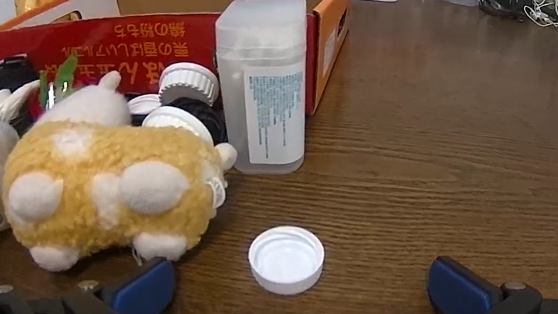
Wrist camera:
- If this photo were mirrored left-to-right, would the yellow-and-white plush toy then appear to the right of the translucent canister?
- Yes
- To bring the white cap seen at (286, 258) horizontally closer to the yellow-and-white plush toy, is moving it leftward in the image the wrong way?
- No
